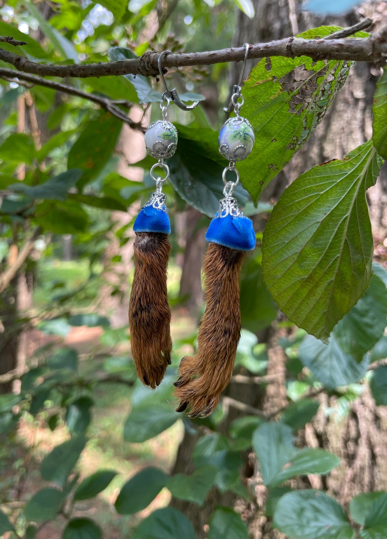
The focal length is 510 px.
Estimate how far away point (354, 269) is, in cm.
15.1
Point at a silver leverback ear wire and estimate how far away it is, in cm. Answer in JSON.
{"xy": [237, 86], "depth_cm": 14.7}
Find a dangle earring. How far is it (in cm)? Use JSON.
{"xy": [220, 277], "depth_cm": 13.7}
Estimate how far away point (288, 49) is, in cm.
12.1
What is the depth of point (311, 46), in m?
0.12
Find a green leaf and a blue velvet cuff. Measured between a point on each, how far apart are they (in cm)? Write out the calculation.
Green leaf: at (322, 241), depth ≈ 15.1 cm
Blue velvet cuff: at (232, 232), depth ≈ 13.6 cm
Offset in the image plane ≈ 2.8 cm
Depth offset = 15.1 - 13.6 = 1.5 cm
Straight-line distance = √(offset in the image plane² + depth offset²) = √(2.8² + 1.5²) = 3.2 cm
